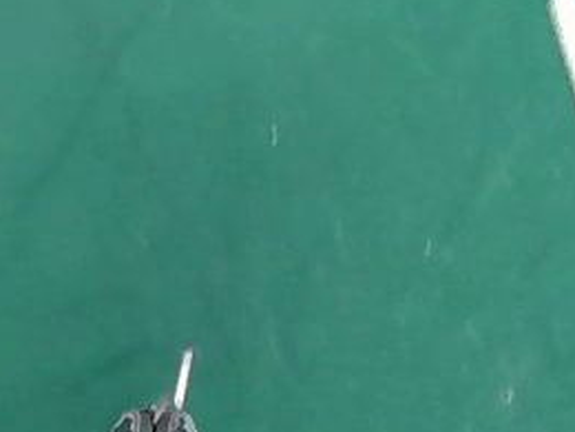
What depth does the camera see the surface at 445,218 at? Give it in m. 0.336 m.
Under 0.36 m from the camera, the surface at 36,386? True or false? True.
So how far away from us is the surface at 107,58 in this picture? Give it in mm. 294 mm.
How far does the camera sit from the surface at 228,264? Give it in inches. 12.0 in.
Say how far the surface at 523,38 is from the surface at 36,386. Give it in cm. 22.6 cm.
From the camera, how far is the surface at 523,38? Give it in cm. 35.0 cm.
